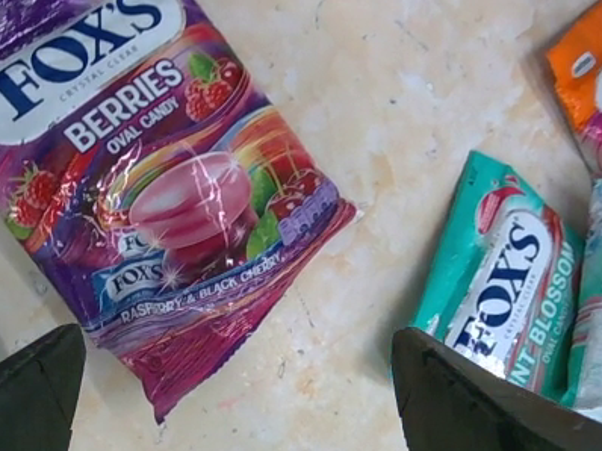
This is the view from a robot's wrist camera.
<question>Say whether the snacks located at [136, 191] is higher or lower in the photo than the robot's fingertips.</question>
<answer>The snacks located at [136, 191] is higher in the photo.</answer>
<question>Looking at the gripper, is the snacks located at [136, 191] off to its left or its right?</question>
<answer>I'm going with left.</answer>
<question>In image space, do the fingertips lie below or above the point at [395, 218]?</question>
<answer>The fingertips appear below the point at [395, 218] in the image.</answer>
